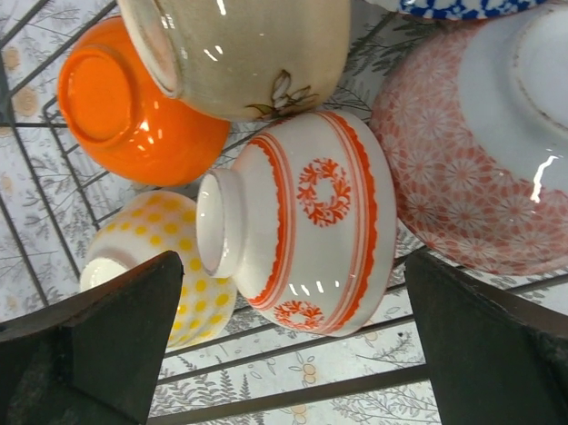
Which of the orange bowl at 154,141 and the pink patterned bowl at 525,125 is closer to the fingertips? The pink patterned bowl.
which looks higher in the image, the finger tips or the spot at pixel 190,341 The finger tips.
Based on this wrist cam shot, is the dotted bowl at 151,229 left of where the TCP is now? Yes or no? Yes.
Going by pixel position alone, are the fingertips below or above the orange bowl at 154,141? Below.
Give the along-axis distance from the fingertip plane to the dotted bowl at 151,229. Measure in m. 0.069 m.
